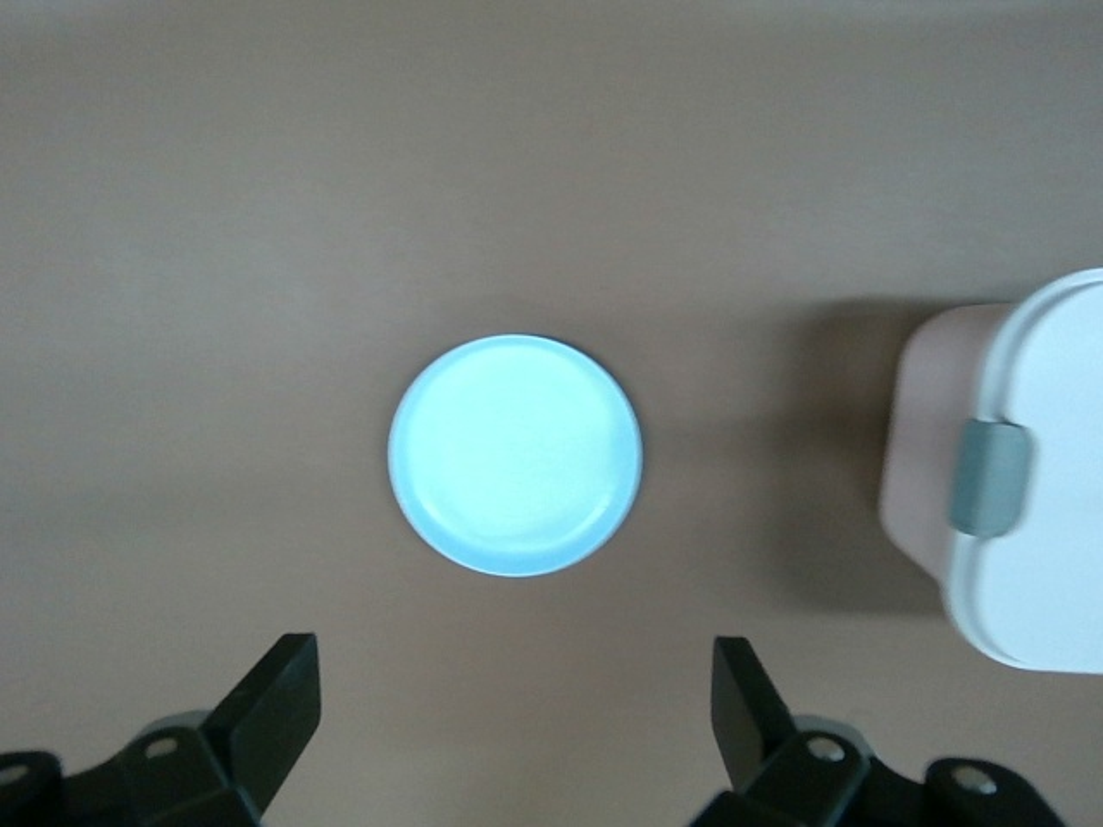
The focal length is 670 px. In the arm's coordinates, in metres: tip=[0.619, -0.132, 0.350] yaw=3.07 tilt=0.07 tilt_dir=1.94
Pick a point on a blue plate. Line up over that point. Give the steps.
Blue plate: pixel (512, 453)
Spot straight below the gripper: (530, 435)
Gap right in the image ≈ -0.014 m
Gap up in the image ≈ -0.014 m
Image right, in the arm's axes = (cos(yaw), sin(yaw)) = (cos(3.07), sin(3.07)) = (-0.997, 0.072)
Image up, in the arm's axes = (-sin(yaw), cos(yaw)) = (-0.072, -0.997)
Move = gap right × image right + gap up × image up = -0.014 × (-0.997, 0.072) + (-0.014) × (-0.072, -0.997) = (0.015, 0.013) m
New position = tip + move = (0.619, -0.132) + (0.015, 0.013) = (0.634, -0.119) m
Length of the move = √(0.015² + 0.013²) = 0.01985 m
Lined up to begin with (within 0.02 m)? 0.01985 < 0.02, so yes
